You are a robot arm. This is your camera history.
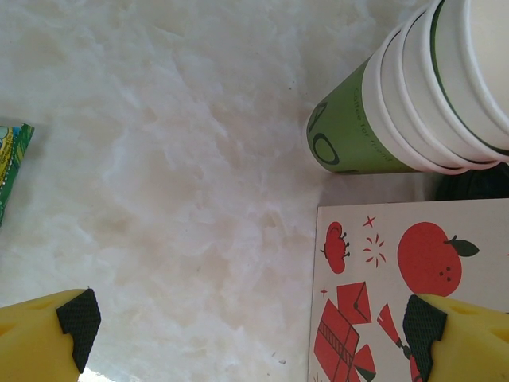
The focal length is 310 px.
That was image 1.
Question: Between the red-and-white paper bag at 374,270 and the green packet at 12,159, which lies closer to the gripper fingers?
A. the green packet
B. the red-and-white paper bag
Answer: B. the red-and-white paper bag

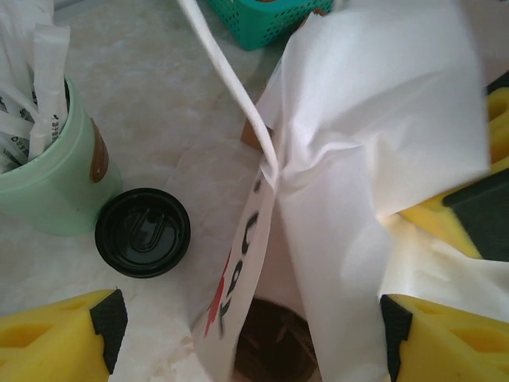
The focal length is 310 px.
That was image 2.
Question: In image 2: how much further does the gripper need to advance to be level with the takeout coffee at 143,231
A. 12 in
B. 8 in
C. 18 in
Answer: B. 8 in

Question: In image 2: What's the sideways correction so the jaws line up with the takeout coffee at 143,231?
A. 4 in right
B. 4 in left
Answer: B. 4 in left

